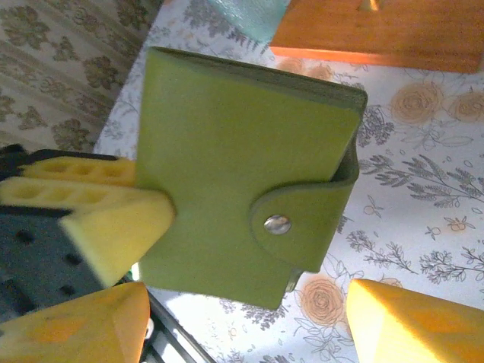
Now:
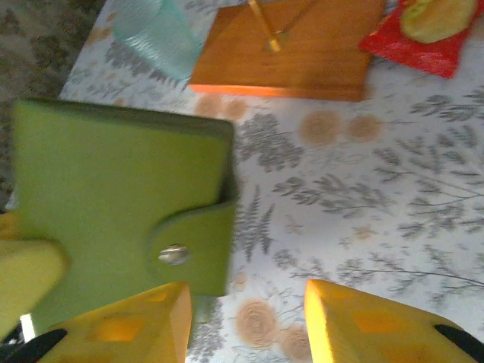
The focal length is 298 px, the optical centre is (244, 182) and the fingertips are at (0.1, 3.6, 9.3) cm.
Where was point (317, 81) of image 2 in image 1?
[422, 47]
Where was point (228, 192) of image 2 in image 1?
[347, 170]
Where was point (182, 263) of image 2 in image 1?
[283, 234]
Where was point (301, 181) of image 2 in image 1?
[388, 160]
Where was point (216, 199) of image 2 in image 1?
[332, 176]
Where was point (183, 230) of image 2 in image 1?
[292, 202]
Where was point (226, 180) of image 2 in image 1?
[346, 158]
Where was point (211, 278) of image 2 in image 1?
[308, 252]
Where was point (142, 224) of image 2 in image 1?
[251, 189]
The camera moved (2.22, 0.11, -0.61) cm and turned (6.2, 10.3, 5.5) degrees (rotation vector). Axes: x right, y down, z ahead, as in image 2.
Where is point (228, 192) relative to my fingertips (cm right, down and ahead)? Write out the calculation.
In image 1: (347, 170)
Lens distortion: small
Without the rotation = (347, 170) rotated by (-6.2, -10.3, -5.5) degrees = (290, 195)
Shift in x = 290 - 228 = 62 px
Pixels from centre = 290 - 244 = 46 px
Depth = (focal length · move right - pixels from centre · move ahead) / shift = (298 · 2.22 - 46 · (-0.61)) / 62 = (661.56 - (-28.06)) / 62 = 689.62 / 62 = 11.1 cm
Right of the camera = (x - centre x) · depth / focal length = (228 - 244) · 11.1 / 298 = -0.6 cm
Down from the camera = (y - centre y) · depth / focal length = (192 - 182) · 11.1 / 298 = 0.4 cm
From the fingertips = (right, down, depth) - fingertips = (-0.6, 0.4, 11.1) - (0.1, 3.6, 9.3) = (-0.7, -3.2, 1.8) cm
Between the fingers? no
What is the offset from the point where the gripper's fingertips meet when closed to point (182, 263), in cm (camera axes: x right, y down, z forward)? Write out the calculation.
In image 1: (283, 234)
Lens distortion: small
Without the rotation = (283, 234) rotated by (-6.2, -10.3, -5.5) degrees = (236, 266)
Shift in x = 236 - 182 = 54 px
Pixels from centre = 236 - 244 = -8 px
Depth = (focal length · move right - pixels from centre · move ahead) / shift = (298 · 2.22 - (-8) · (-0.61)) / 54 = (661.56 - 4.88) / 54 = 656.68 / 54 = 12.2 cm
Right of the camera = (x - centre x) · depth / focal length = (182 - 244) · 12.2 / 298 = -2.5 cm
Down from the camera = (y - centre y) · depth / focal length = (263 - 182) · 12.2 / 298 = 3.3 cm
From the fingertips = (right, down, depth) - fingertips = (-2.5, 3.3, 12.2) - (0.1, 3.6, 9.3) = (-2.6, -0.3, 2.9) cm
Between the fingers? no
